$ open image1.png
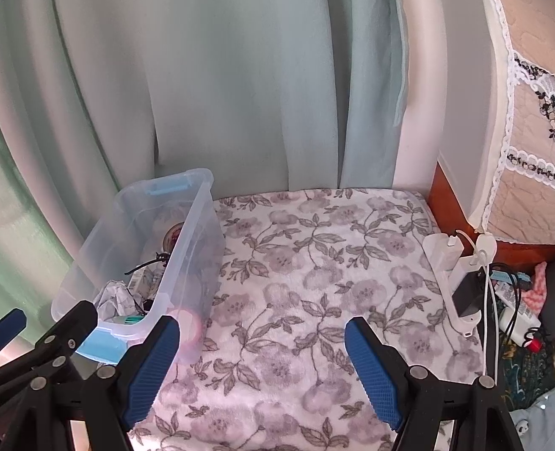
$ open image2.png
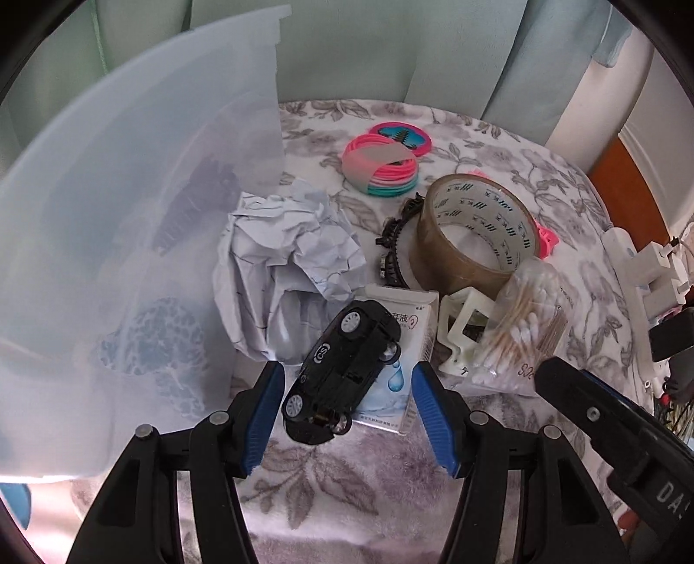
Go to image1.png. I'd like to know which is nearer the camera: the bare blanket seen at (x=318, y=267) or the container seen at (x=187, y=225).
I'd say the container.
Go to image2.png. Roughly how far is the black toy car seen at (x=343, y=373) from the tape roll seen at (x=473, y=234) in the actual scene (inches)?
About 7 inches, straight-line.
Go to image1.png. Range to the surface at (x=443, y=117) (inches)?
Around 16 inches.
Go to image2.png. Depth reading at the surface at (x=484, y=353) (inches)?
It's about 5 inches away.
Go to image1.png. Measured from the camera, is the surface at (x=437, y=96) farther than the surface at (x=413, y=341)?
yep
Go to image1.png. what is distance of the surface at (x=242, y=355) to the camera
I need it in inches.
The surface at (x=242, y=355) sits about 14 inches away.
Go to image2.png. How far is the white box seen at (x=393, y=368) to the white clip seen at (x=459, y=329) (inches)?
My estimate is 2 inches.
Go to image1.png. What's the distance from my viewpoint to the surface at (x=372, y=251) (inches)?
Around 18 inches.
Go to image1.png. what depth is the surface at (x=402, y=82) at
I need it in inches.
Depth: 13 inches.
